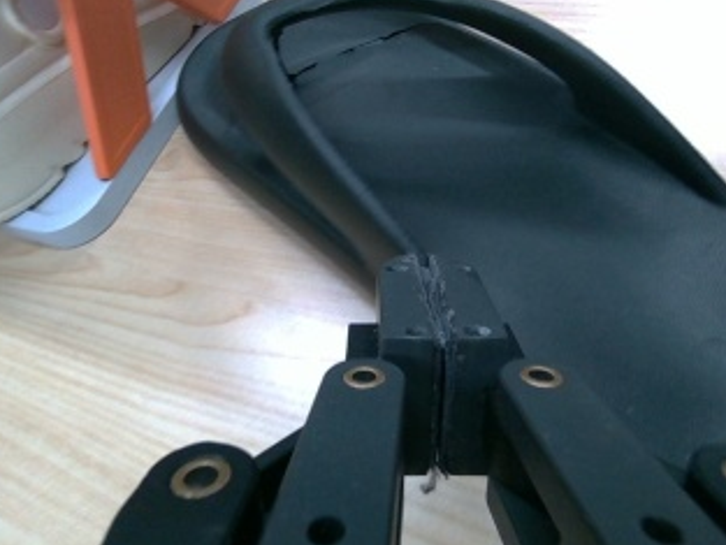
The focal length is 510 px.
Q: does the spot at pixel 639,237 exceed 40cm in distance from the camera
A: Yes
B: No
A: B
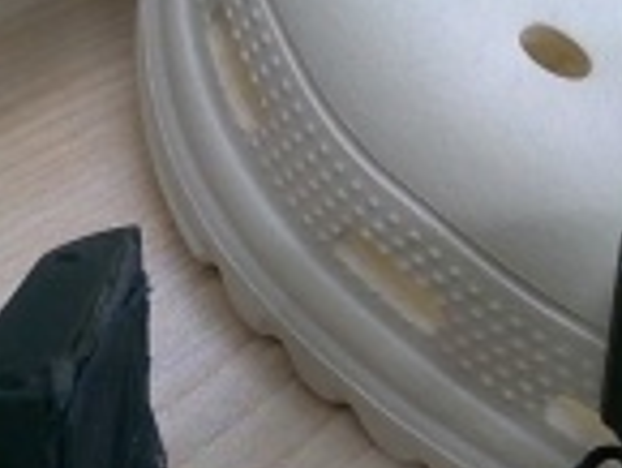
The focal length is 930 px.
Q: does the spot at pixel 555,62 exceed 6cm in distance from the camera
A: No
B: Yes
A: B
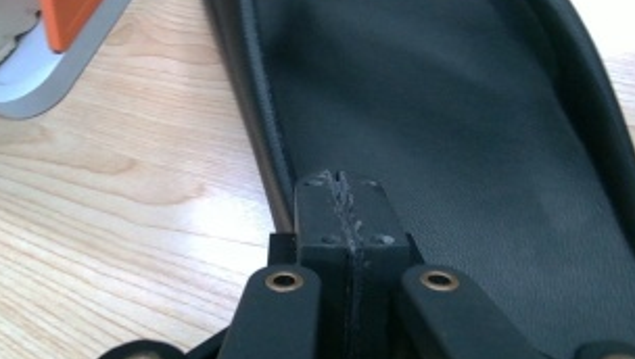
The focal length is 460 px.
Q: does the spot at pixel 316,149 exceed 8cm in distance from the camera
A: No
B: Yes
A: B
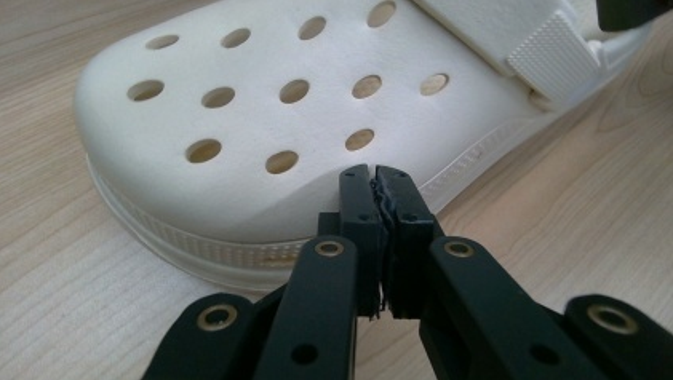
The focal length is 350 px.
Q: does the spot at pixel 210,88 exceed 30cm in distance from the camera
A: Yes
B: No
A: B
